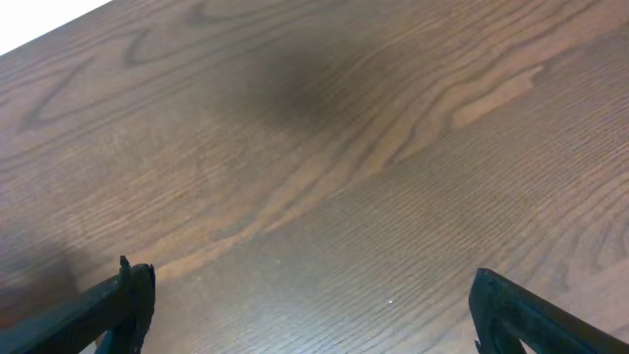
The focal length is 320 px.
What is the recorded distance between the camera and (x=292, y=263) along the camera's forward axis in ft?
1.029

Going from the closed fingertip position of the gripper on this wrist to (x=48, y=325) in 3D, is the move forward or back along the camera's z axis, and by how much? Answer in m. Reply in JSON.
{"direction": "back", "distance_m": 0.029}

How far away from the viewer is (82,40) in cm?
38.6

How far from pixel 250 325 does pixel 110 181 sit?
215mm

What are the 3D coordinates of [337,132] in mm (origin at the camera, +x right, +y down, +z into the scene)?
(28, -46, 339)

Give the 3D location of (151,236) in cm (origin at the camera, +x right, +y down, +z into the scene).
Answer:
(-16.6, 6.3, 32.9)

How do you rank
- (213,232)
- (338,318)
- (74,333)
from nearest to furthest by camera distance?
(74,333), (338,318), (213,232)

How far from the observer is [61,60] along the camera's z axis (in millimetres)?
382

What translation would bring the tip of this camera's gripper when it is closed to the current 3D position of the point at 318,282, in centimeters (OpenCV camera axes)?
(0.7, 6.9, 21.3)

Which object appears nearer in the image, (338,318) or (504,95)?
(338,318)

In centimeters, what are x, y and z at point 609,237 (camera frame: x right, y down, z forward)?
(28.1, 5.8, 29.8)

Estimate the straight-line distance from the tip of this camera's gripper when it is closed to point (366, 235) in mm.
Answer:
227

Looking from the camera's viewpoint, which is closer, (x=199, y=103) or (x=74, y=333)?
(x=74, y=333)

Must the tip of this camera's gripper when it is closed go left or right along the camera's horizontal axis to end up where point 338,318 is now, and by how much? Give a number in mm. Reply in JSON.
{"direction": "right", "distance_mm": 26}

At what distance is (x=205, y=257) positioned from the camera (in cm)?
32.1

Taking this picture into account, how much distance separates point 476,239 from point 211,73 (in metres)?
0.331

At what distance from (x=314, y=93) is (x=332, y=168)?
0.086 m

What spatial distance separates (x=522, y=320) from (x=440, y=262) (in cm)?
25.0

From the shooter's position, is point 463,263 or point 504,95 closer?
point 463,263

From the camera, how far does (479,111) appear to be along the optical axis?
0.333m

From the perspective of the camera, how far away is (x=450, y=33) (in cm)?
35.3

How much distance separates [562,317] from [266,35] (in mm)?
374

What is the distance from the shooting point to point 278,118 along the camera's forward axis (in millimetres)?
347

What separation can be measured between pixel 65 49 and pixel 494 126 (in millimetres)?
504

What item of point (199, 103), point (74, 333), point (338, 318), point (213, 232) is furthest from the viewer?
point (199, 103)

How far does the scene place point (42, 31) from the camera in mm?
387

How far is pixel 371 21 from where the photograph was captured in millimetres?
364
